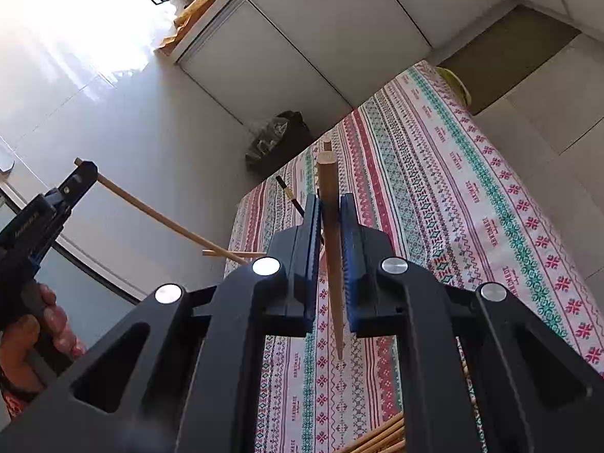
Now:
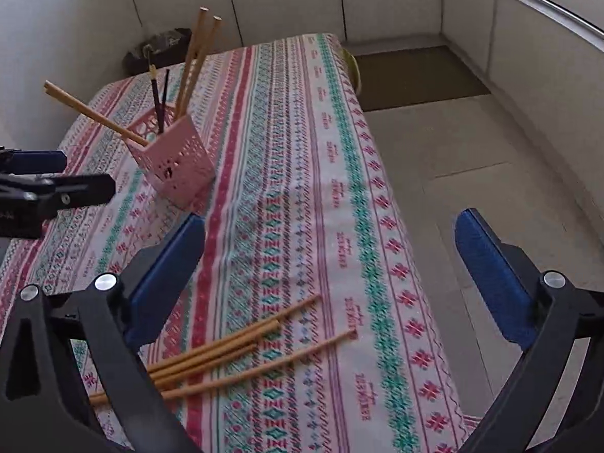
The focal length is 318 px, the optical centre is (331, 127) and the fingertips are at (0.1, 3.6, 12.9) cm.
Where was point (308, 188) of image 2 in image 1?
[466, 236]
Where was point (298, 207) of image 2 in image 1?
[463, 257]
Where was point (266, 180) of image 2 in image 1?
[427, 241]
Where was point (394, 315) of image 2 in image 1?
[565, 325]
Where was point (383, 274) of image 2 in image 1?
[549, 292]
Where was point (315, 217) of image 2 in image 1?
[480, 260]
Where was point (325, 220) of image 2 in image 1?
[489, 260]
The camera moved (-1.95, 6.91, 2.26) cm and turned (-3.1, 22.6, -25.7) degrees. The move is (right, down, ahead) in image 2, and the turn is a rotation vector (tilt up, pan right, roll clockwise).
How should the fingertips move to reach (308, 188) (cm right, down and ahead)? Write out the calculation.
Same point in image 1: (466, 236)
Lens distortion: too large to triangulate
Depth ~ 34.1 cm
Right of the camera = (x - centre x) * depth / focal length = (308 - 331) * 34.1 / 318 = -2.5 cm
Down from the camera = (y - centre y) * depth / focal length = (188 - 127) * 34.1 / 318 = 6.5 cm
From the fingertips = (right, down, depth) - fingertips = (-2.5, 6.5, 34.1) - (0.1, 3.6, 12.9) = (-2.6, 2.9, 21.2) cm
Between the fingers? no
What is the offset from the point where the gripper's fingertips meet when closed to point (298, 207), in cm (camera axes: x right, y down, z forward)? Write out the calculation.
Same point in image 1: (463, 257)
Lens distortion: too large to triangulate
Depth ~ 32.6 cm
Right of the camera ~ -3.4 cm
Down from the camera ~ 8.4 cm
From the fingertips = (right, down, depth) - fingertips = (-3.4, 8.4, 32.6) - (0.1, 3.6, 12.9) = (-3.5, 4.8, 19.7) cm
Between the fingers? no
